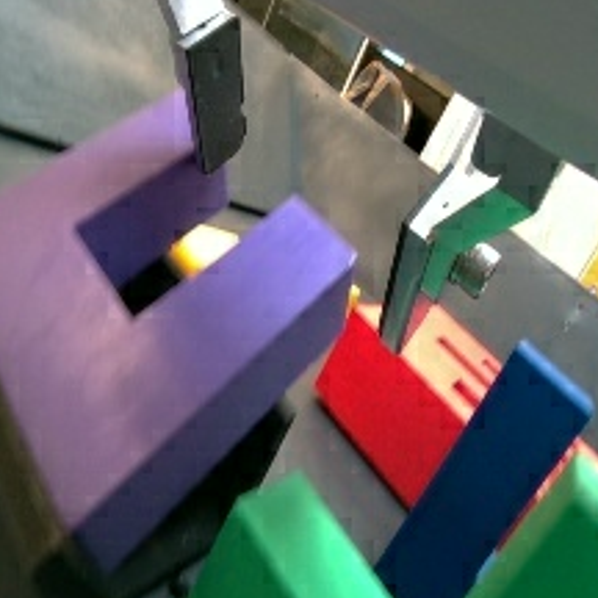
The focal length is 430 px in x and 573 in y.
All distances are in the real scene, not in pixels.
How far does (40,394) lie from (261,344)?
0.060 meters

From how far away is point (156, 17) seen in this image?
42.7 cm

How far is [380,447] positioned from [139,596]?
0.166 m

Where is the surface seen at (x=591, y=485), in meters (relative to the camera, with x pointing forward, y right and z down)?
(0.074, 0.050, 0.024)

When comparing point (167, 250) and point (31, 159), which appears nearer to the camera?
point (167, 250)

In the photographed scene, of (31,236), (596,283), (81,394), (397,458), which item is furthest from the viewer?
(596,283)

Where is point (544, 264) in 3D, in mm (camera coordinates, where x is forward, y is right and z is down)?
(506, 280, -29)

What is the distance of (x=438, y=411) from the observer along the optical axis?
9.55 inches

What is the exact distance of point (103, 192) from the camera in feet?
0.492

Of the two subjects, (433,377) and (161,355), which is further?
(433,377)

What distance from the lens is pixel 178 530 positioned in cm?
14.1

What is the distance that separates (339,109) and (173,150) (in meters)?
0.510

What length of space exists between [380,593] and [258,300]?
71 millimetres

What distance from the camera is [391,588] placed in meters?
0.190

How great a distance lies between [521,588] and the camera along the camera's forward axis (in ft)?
0.242

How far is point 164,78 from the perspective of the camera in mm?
423

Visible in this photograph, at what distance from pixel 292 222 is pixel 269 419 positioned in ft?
0.169

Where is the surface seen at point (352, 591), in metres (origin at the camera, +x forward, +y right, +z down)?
(0.112, 0.014, 0.058)

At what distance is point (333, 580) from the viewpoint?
0.110 meters

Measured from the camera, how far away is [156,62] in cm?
41.7

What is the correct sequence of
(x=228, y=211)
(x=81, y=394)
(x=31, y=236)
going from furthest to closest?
(x=228, y=211) > (x=31, y=236) > (x=81, y=394)

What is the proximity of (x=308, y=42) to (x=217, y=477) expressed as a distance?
182.8 centimetres

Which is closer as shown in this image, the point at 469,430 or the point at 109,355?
the point at 109,355
